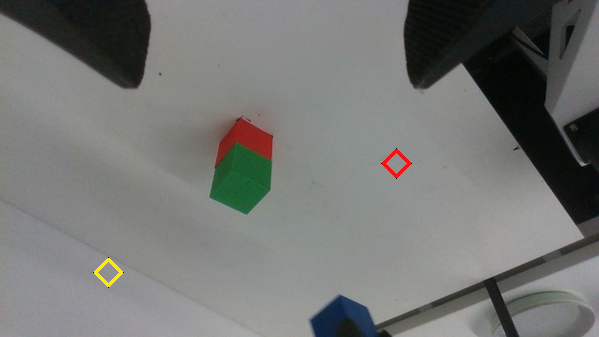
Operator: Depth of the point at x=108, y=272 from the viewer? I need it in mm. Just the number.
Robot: 669
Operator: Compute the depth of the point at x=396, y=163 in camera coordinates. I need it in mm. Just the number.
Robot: 569
